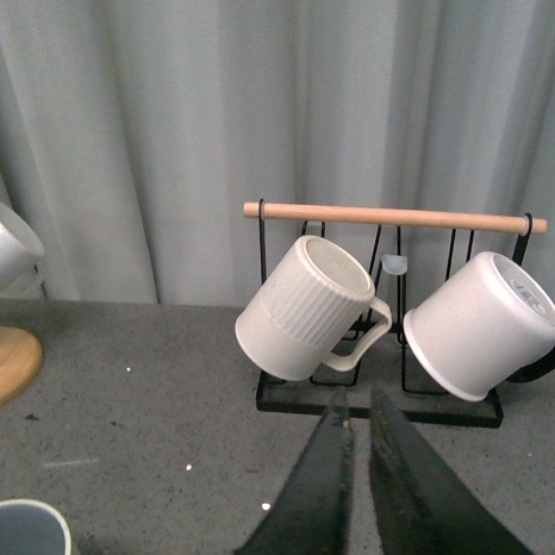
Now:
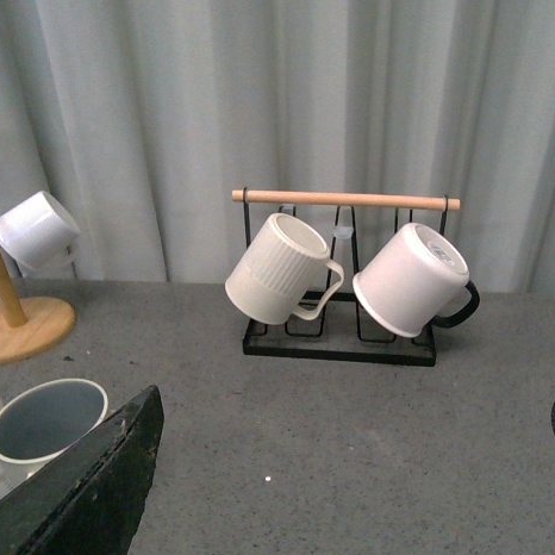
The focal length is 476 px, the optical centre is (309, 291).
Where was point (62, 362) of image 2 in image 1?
[23, 423]
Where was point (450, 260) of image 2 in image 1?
[539, 304]
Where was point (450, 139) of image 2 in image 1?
[517, 135]
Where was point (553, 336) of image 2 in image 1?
out of view
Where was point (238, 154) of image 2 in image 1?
[248, 150]
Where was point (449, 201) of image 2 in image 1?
[533, 223]
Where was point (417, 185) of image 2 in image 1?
[471, 193]
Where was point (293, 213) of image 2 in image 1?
[322, 232]
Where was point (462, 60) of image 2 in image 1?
[542, 32]
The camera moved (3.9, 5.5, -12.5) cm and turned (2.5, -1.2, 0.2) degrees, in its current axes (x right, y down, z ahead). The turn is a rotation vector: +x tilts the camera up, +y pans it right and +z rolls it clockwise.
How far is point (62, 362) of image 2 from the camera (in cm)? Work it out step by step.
Match in image 1: (23, 423)
Lens distortion: small
With the camera's turn undone = (23, 423) rotated by (-2.5, 1.2, -0.2) degrees = (33, 445)
Shift in y = 445 − 362 = 83 px
Pixels from centre = 445 − 291 = 154 px
Depth = (focal length × move down − pixels from centre × move ahead) ÷ shift = (476 × 5.5 − 154 × (-12.5)) ÷ 83 = (2618 − (-1925)) ÷ 83 = 4543 ÷ 83 = 54.7 cm
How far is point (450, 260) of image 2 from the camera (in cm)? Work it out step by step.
Match in image 1: (539, 304)
Lens distortion: small
With the camera's turn undone = (539, 304) rotated by (-2.5, 1.2, -0.2) degrees = (552, 324)
Shift in x = 552 − 450 = 102 px
Pixels from centre = 552 − 309 = 243 px
Depth = (focal length × move right − pixels from centre × move ahead) ÷ shift = (476 × 3.9 − 243 × (-12.5)) ÷ 102 = (1856.4 − (-3037.5)) ÷ 102 = 4893.9 ÷ 102 = 48.0 cm
